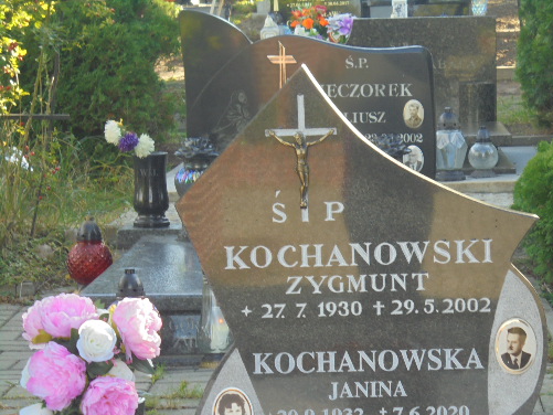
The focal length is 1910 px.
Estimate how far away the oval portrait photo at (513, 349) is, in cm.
412.0
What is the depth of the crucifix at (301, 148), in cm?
407.0
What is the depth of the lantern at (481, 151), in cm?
855.0
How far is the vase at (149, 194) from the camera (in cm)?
780.0
